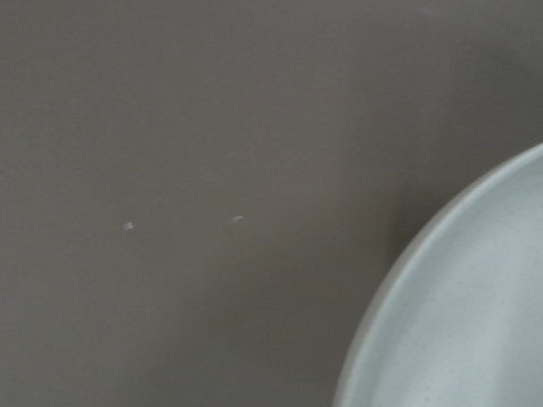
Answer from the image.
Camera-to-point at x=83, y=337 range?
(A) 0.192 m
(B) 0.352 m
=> A
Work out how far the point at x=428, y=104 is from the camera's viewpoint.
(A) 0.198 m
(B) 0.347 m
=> A
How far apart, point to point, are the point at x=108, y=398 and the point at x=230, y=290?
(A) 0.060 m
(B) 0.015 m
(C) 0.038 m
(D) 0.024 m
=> A
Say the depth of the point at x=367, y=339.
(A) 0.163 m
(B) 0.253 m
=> A
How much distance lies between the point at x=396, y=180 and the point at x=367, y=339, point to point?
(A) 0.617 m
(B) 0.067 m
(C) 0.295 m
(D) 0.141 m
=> B
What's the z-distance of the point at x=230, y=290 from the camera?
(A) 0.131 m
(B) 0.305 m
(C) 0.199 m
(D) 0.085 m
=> C
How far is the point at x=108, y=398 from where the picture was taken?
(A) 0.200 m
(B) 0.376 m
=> A
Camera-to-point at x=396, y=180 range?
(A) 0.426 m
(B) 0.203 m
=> B
